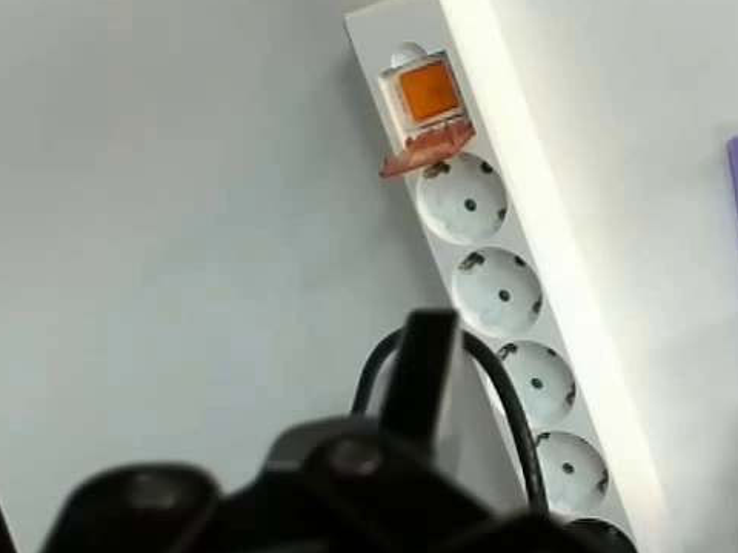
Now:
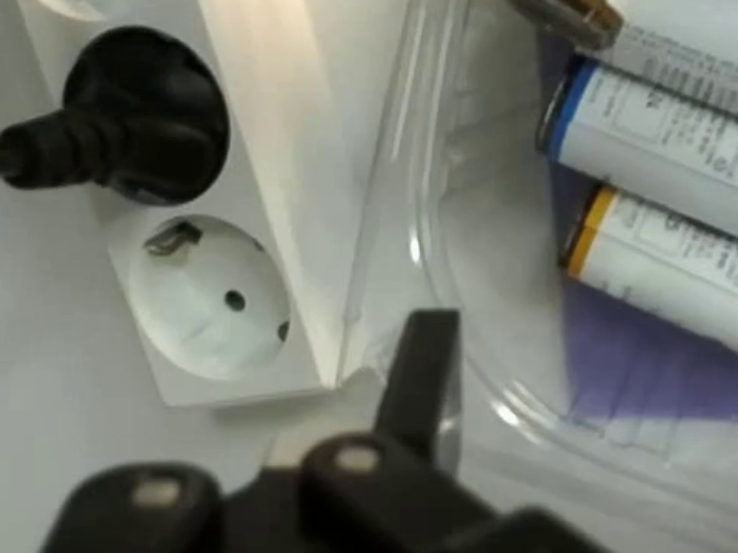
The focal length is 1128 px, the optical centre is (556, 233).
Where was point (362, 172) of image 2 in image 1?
out of view
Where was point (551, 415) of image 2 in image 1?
out of view
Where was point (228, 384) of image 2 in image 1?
out of view
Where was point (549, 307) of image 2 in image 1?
out of view
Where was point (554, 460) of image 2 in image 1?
out of view
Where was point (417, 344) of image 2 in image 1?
on the gripper
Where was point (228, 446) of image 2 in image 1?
out of view
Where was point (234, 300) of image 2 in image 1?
out of view
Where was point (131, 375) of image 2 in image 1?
out of view
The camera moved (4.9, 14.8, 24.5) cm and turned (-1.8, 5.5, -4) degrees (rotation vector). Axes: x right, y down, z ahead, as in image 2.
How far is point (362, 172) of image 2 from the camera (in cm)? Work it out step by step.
Match in image 1: out of view, so can't triangulate
Estimated depth ≈ 27.8 cm
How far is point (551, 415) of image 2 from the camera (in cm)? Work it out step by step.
Match in image 1: out of view, so can't triangulate
Estimated depth ≈ 28.7 cm
